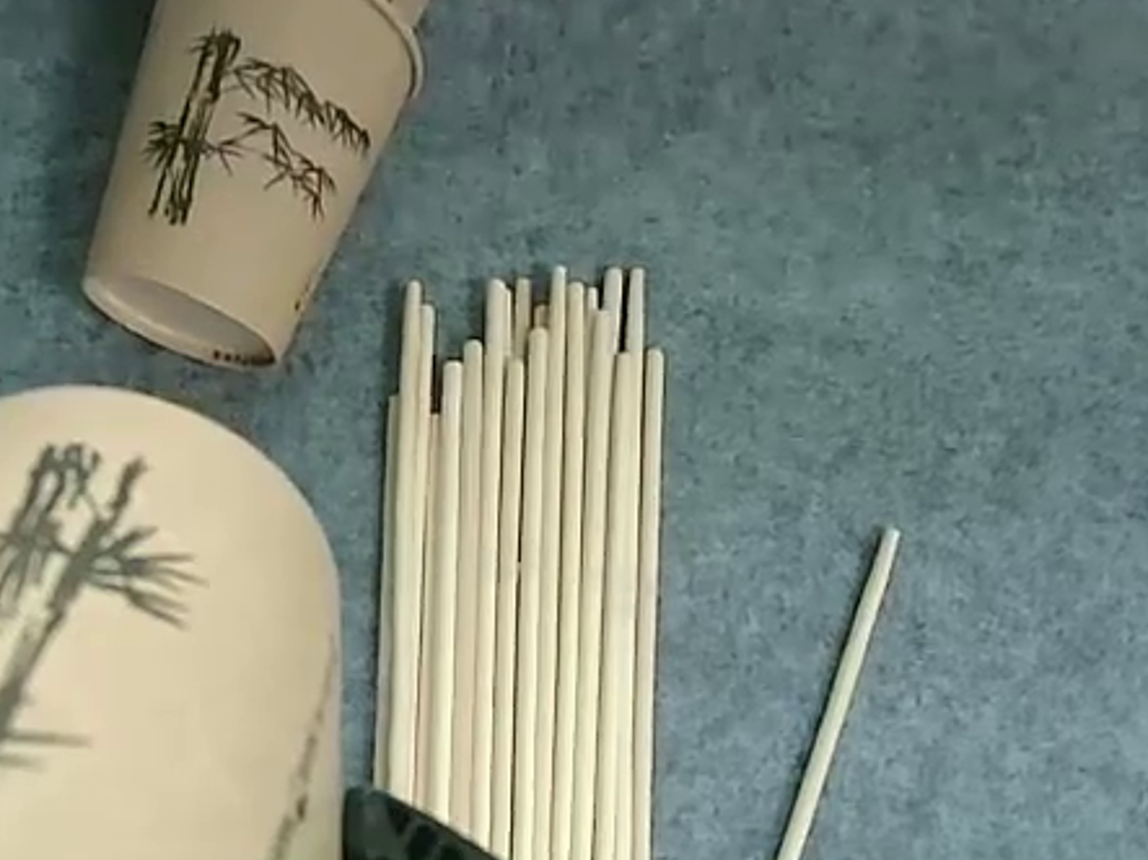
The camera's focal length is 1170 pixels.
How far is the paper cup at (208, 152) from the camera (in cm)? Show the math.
Physical size: about 6.1 cm
Endpoints: (124, 129), (359, 194)
Size in pixels = sqrt((359 - 124)^2 + (194 - 129)^2) = 244 px
Distance from the camera = focal length * physical size / size in pixels = 1170 * 6.1 / 244 = 29.2 cm
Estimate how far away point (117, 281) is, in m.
0.298
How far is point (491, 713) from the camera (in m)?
0.321
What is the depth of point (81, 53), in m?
0.348
